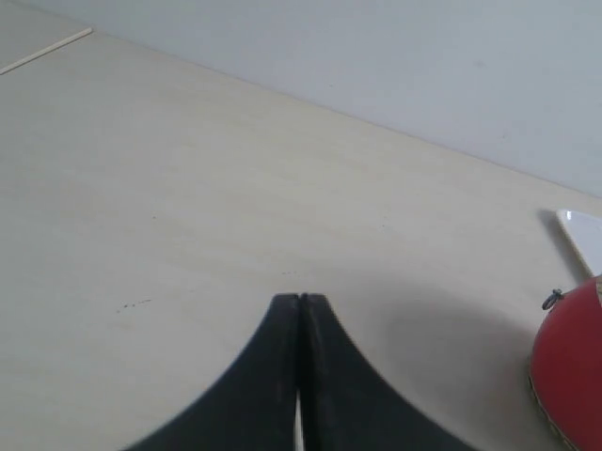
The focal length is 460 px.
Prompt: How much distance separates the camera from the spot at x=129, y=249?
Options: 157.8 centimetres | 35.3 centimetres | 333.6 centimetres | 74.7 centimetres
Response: 35.3 centimetres

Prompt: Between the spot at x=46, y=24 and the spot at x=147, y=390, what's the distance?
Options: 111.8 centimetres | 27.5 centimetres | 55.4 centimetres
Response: 55.4 centimetres

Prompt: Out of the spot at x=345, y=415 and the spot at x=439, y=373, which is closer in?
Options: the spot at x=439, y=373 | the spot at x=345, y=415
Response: the spot at x=345, y=415

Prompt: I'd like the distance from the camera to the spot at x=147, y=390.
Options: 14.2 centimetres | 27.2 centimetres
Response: 27.2 centimetres

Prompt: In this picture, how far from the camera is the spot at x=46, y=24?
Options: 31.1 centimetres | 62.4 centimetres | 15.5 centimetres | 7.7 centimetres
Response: 62.4 centimetres

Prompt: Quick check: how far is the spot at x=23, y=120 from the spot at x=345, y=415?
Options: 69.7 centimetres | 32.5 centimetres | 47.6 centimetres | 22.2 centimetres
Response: 47.6 centimetres

